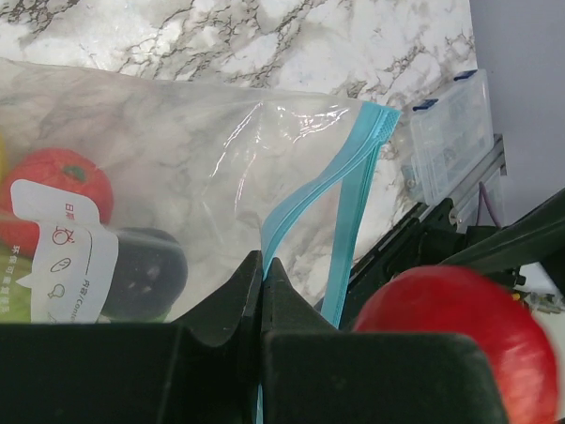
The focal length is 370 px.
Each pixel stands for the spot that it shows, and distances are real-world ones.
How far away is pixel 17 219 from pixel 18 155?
4.9 cm

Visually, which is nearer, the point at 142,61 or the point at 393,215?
the point at 142,61

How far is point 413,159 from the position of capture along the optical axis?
503 mm

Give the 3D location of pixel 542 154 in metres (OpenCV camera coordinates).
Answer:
(0.485, -0.107, 0.685)

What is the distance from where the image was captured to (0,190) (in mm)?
240

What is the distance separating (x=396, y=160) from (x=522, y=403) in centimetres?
44.6

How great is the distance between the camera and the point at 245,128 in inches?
14.70

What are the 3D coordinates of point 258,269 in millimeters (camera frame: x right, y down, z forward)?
(-8, 19, 122)

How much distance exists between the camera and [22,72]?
0.24 meters

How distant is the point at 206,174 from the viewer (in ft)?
1.16

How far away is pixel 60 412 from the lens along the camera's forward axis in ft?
0.09

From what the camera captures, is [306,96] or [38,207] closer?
[38,207]

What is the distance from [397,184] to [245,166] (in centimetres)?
26.0

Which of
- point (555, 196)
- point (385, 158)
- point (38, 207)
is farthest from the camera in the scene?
point (385, 158)

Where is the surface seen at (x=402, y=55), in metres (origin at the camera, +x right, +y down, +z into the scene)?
(0.164, -0.214, 0.505)

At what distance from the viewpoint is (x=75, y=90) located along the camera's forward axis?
0.874ft

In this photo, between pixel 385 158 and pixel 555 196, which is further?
pixel 385 158

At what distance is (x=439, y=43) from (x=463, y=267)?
520 mm

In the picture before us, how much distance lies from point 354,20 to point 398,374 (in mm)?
479

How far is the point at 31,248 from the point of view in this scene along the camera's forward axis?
23.2 cm

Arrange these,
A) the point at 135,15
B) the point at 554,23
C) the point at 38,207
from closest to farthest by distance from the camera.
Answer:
the point at 38,207 → the point at 135,15 → the point at 554,23

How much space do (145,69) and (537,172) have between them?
0.73 meters

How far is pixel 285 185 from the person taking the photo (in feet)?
1.33
